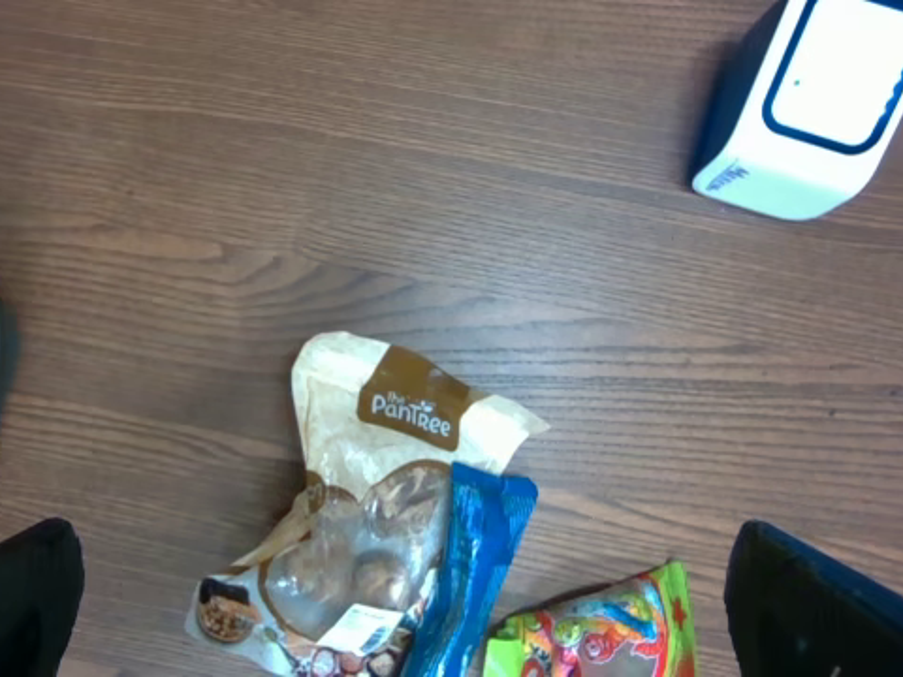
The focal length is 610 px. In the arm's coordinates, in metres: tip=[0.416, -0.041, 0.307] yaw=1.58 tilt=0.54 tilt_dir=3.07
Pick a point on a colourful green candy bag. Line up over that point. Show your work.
Colourful green candy bag: at (616, 632)
Going straight down, the gripper lands at: (369, 436)
Error right in the image ≈ 0.149 m
Error up in the image ≈ -0.117 m
Image right, in the arm's axes = (cos(yaw), sin(yaw)) = (cos(1.58), sin(1.58)) = (-0.009, 1.000)
Image up, in the arm's axes = (-sin(yaw), cos(yaw)) = (-1.000, -0.009)
Move = error right × image right + error up × image up = 0.149 × (-0.009, 1.000) + (-0.117) × (-1.000, -0.009) = (0.116, 0.150) m
New position = tip + move = (0.416, -0.041) + (0.116, 0.150) = (0.532, 0.109) m
Length of the move = √(0.116² + 0.150²) = 0.190 m
Lined up already (within 0.02 m)? 0.190 ≥ 0.02, so no
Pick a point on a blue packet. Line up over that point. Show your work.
Blue packet: at (491, 499)
Going straight down, the gripper lands at: (369, 436)
Error right in the image ≈ 0.077 m
Error up in the image ≈ -0.040 m
Image right, in the arm's axes = (cos(yaw), sin(yaw)) = (cos(1.58), sin(1.58)) = (-0.009, 1.000)
Image up, in the arm's axes = (-sin(yaw), cos(yaw)) = (-1.000, -0.009)
Move = error right × image right + error up × image up = 0.077 × (-0.009, 1.000) + (-0.040) × (-1.000, -0.009) = (0.039, 0.077) m
New position = tip + move = (0.416, -0.041) + (0.039, 0.077) = (0.455, 0.036) m
Length of the move = √(0.039² + 0.077²) = 0.086 m
Lined up already (within 0.02 m)? 0.086 ≥ 0.02, so no
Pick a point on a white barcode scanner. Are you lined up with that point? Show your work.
White barcode scanner: at (821, 74)
Going straight down, the gripper lands at: (369, 436)
Error right in the image ≈ 0.261 m
Error up in the image ≈ 0.213 m
Image right, in the arm's axes = (cos(yaw), sin(yaw)) = (cos(1.58), sin(1.58)) = (-0.009, 1.000)
Image up, in the arm's axes = (-sin(yaw), cos(yaw)) = (-1.000, -0.009)
Move = error right × image right + error up × image up = 0.261 × (-0.009, 1.000) + 0.213 × (-1.000, -0.009) = (-0.215, 0.259) m
New position = tip + move = (0.416, -0.041) + (-0.215, 0.259) = (0.201, 0.218) m
Length of the move = √((-0.215)² + 0.259²) = 0.337 m
Lined up (within 0.02 m)? 0.337 ≥ 0.02, so no
